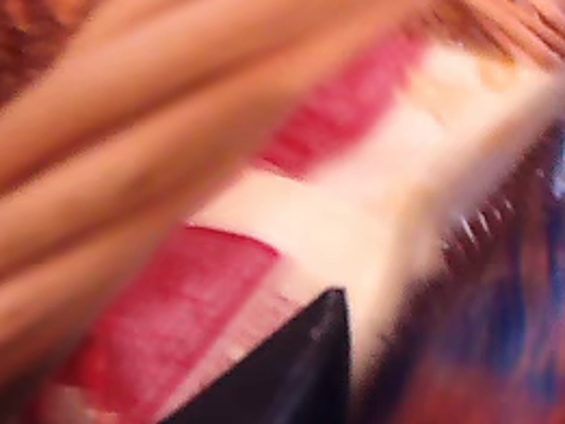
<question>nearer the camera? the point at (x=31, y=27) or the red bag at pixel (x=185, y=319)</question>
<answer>the red bag at pixel (x=185, y=319)</answer>
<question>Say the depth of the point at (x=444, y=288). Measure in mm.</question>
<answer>184 millimeters</answer>
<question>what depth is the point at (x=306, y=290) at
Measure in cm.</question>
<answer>18.0 centimeters</answer>
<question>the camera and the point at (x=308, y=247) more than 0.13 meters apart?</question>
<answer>yep</answer>
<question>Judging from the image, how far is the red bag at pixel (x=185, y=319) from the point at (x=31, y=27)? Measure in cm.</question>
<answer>10.4 centimeters</answer>
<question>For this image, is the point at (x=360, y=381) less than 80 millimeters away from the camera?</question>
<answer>nope</answer>
